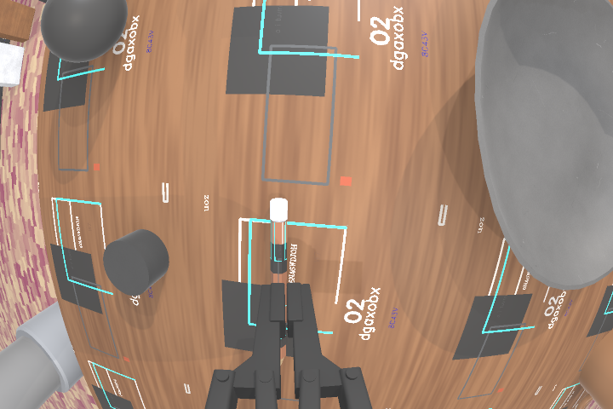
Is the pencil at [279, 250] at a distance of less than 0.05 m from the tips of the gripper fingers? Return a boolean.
True
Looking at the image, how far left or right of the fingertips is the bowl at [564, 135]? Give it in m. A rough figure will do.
Roughly 0.18 m right.
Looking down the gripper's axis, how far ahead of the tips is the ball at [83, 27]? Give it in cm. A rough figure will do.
About 5 cm along the axis.
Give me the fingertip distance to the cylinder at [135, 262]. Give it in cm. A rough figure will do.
It's 9 cm.
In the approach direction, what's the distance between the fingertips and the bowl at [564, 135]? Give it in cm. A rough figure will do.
3 cm in the pointing direction.
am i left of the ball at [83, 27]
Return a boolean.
False
